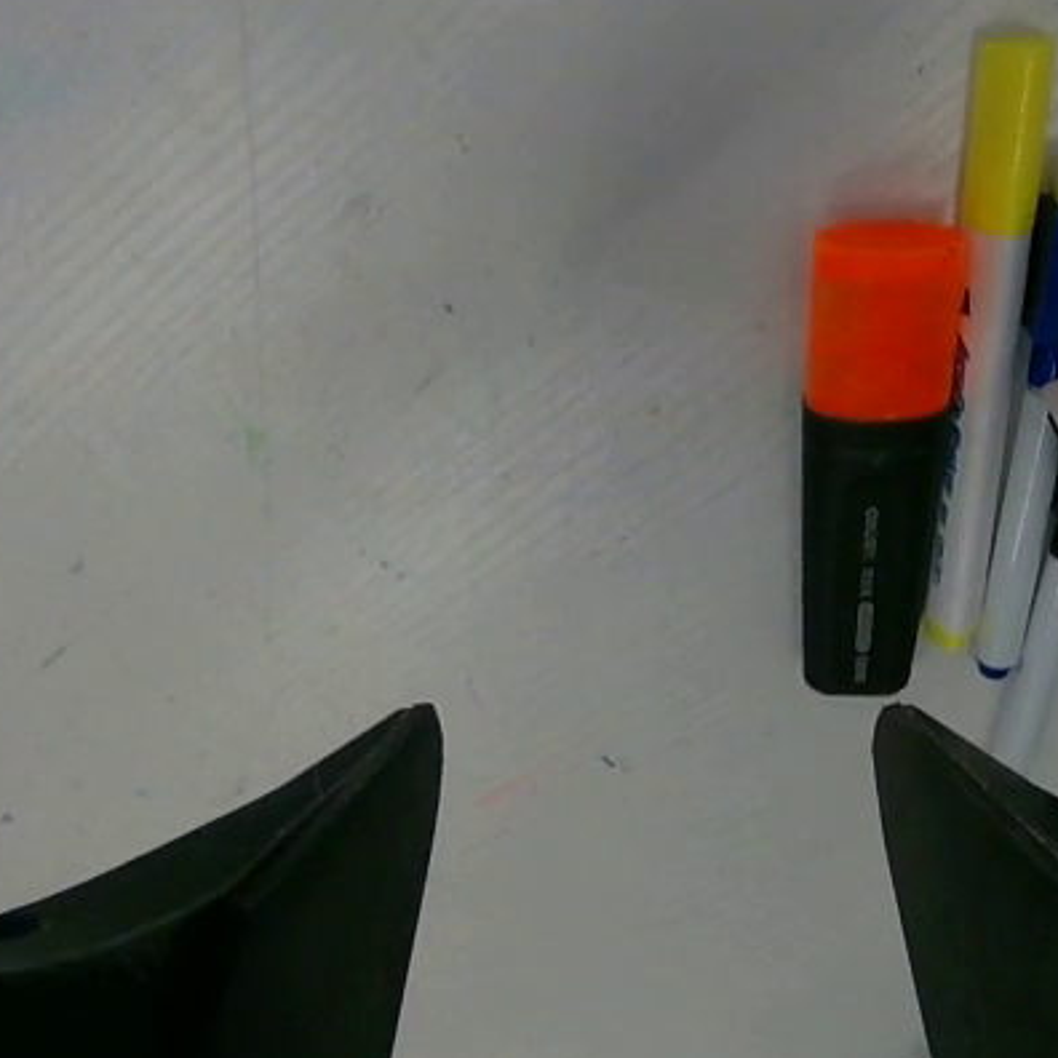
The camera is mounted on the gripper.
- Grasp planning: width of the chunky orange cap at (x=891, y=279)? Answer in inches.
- 1.0 in
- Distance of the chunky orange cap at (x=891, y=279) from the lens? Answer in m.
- 0.180 m
